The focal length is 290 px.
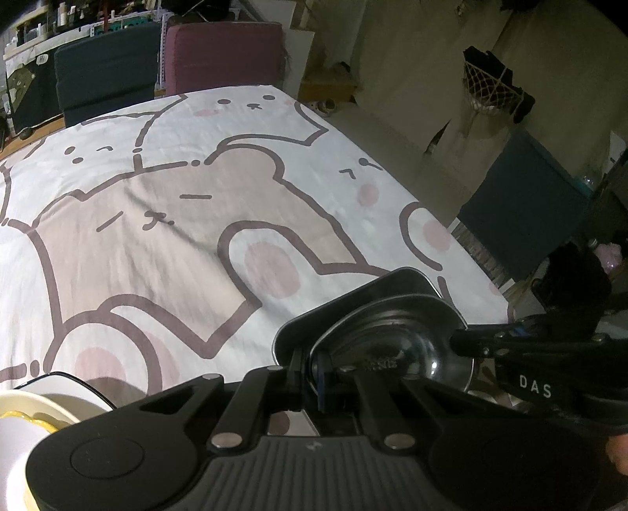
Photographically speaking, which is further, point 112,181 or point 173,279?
point 112,181

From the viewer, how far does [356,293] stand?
20.0cm

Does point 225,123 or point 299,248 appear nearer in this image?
point 299,248

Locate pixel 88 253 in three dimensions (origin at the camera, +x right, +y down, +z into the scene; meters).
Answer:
(-0.218, -0.033, 0.222)

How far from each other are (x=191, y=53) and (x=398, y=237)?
5.541 ft

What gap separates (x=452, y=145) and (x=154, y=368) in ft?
8.11

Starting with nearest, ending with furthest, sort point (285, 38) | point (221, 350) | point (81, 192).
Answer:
point (221, 350), point (81, 192), point (285, 38)

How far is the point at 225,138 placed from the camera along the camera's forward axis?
363mm

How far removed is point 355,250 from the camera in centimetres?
29.8

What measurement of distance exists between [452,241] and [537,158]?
29.96 inches

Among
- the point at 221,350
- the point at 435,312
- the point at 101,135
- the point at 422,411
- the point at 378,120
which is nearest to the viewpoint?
the point at 422,411

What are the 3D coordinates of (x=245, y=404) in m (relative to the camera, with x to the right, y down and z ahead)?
(-0.019, 0.033, 0.078)

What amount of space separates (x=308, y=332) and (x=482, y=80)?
67.35 inches

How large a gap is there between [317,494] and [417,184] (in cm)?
210.7

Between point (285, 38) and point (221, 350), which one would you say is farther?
point (285, 38)

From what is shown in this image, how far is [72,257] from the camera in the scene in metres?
0.21

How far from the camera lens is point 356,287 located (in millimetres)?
273

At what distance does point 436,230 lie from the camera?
13.76 inches

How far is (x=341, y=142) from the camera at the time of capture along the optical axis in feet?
1.37

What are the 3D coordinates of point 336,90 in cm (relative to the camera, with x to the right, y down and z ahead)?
(22.3, -183.2, 229.9)

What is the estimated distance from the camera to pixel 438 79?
68.66 inches

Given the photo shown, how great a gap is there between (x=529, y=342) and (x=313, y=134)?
0.42 m

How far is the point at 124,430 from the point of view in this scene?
0.06 m
